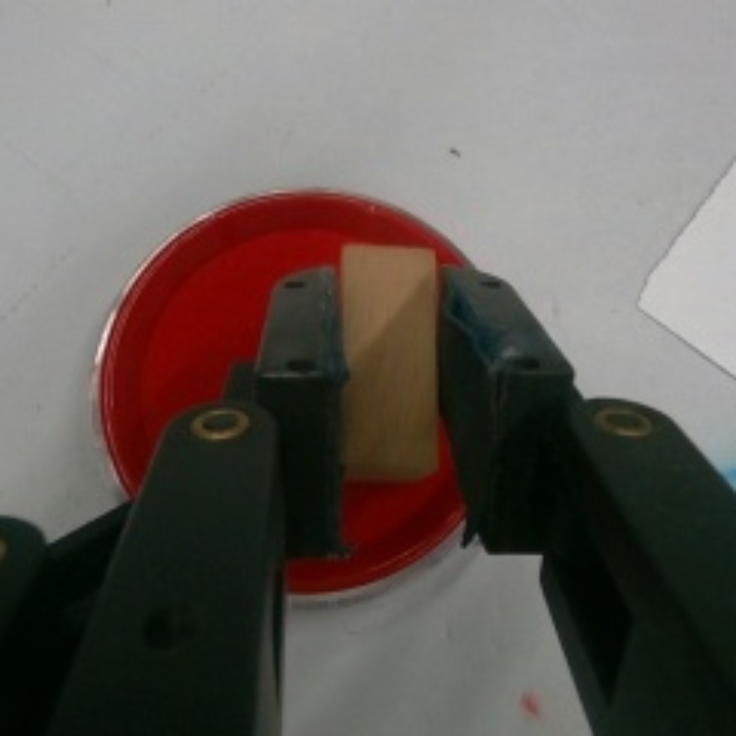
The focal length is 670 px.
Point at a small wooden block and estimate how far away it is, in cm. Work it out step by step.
Location: (387, 271)
Edge pixels: (389, 246), (389, 479)
Apparent size = 479 - 246 = 233 px
Actual size: about 3.6 cm
Depth = focal length * actual size / apparent size = 670 * 3.6 / 233 = 10.4 cm
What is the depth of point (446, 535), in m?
0.120
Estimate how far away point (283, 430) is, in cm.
8.2
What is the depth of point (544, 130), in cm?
15.4
